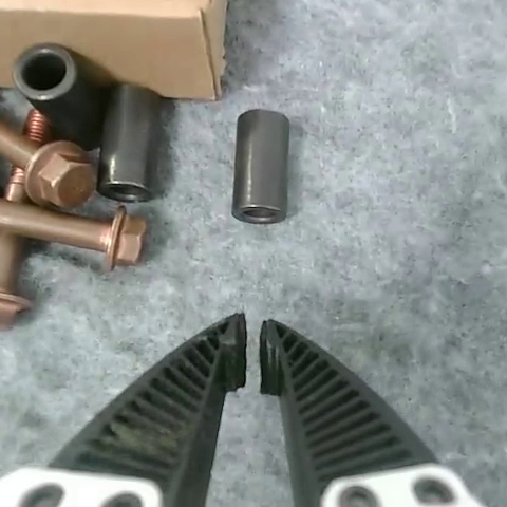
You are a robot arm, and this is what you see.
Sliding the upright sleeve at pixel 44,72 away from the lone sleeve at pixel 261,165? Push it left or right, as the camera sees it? Left
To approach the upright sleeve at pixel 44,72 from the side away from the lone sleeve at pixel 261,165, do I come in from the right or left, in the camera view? Left
